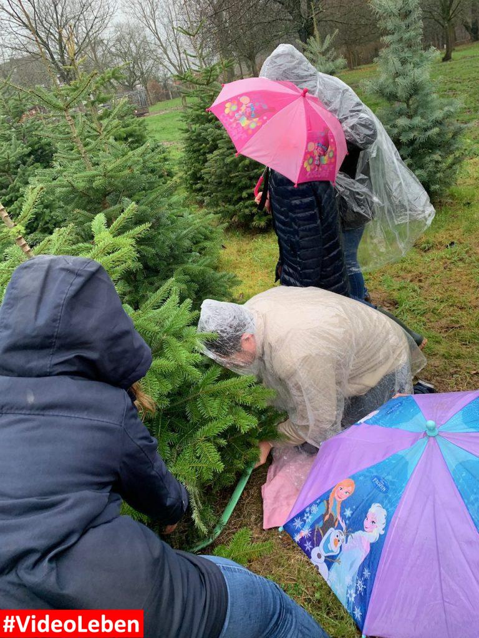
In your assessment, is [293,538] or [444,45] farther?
[444,45]

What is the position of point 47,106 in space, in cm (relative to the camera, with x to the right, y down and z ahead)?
(-152, -169, 352)

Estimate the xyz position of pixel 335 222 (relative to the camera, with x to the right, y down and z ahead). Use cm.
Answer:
(62, -62, 283)

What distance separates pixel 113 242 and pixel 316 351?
3.62ft

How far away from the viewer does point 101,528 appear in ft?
3.52

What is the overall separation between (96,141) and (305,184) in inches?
82.9

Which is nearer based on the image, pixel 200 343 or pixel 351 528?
pixel 351 528

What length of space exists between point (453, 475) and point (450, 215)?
15.6 feet

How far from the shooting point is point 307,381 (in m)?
2.24

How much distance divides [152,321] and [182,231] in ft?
4.78

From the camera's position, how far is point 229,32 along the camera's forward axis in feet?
40.9

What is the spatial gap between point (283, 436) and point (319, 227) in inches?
50.7

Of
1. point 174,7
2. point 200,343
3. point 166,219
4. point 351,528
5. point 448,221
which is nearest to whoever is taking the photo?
point 351,528

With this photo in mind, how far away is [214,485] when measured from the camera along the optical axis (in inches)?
96.2

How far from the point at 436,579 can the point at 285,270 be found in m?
2.08

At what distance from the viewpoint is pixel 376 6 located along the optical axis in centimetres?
523

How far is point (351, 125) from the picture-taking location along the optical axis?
2.92m

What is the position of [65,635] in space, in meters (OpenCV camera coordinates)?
(-0.39, 0.71, 0.99)

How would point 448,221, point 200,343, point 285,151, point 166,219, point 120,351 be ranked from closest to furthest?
point 120,351 < point 200,343 < point 285,151 < point 166,219 < point 448,221

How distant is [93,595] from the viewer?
3.26 ft

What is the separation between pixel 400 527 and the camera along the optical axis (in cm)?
162

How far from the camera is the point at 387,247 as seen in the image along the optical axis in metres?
3.62

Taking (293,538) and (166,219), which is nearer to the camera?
(293,538)
